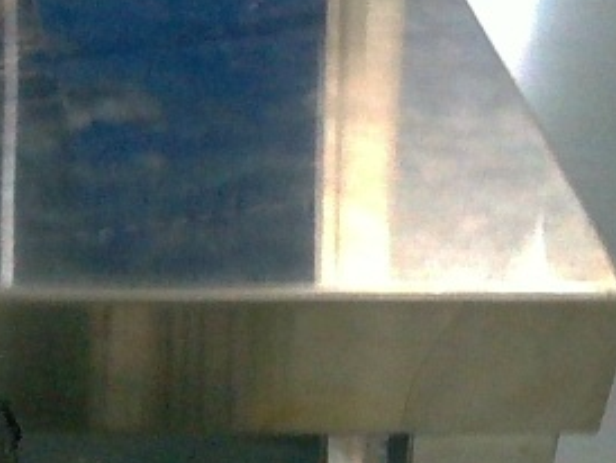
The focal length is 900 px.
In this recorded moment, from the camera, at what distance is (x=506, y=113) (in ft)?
0.91

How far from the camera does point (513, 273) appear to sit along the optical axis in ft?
0.66

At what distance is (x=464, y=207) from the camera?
22.2 centimetres

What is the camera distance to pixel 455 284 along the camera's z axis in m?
0.20

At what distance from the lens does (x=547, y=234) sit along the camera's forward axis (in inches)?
8.42

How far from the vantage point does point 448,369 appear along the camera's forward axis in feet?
0.68

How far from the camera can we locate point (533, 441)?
22.6 cm

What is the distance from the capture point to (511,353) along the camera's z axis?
0.671 feet

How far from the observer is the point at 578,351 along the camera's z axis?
0.20 metres
